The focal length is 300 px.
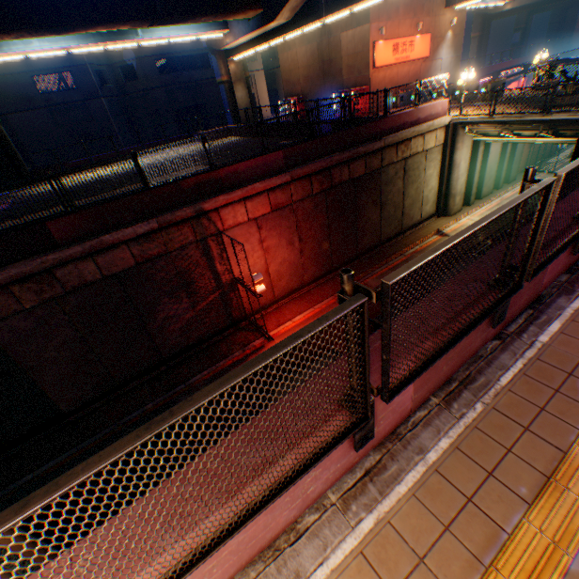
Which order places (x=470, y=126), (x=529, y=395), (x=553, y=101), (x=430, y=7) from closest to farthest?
(x=529, y=395)
(x=553, y=101)
(x=470, y=126)
(x=430, y=7)

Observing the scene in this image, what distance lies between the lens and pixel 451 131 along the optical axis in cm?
1840

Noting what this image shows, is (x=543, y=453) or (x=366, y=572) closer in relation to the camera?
(x=366, y=572)

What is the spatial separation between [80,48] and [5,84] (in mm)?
16151

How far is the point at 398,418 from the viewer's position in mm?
3279

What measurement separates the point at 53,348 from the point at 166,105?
37.1 m

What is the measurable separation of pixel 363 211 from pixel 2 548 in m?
17.3

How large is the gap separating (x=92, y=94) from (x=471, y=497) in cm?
4479

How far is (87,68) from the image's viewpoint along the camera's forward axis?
32018 millimetres

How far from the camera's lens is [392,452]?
123 inches

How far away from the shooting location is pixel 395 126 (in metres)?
16.3

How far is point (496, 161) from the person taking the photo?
862 inches

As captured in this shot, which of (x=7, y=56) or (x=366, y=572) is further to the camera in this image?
(x=7, y=56)

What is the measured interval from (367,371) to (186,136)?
34.3m

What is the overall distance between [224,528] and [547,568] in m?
2.49

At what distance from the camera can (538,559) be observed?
233 centimetres

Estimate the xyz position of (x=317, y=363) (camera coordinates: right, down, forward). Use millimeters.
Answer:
(410, 1101, 4488)

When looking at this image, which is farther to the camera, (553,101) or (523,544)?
(553,101)

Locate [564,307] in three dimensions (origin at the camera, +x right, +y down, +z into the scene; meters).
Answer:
(4.00, 0.27, 4.41)

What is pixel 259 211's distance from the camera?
43.6 feet

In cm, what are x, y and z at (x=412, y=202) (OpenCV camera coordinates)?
(785, -557, 1935)

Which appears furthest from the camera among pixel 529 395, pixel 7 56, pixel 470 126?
pixel 7 56

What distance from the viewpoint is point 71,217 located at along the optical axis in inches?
381
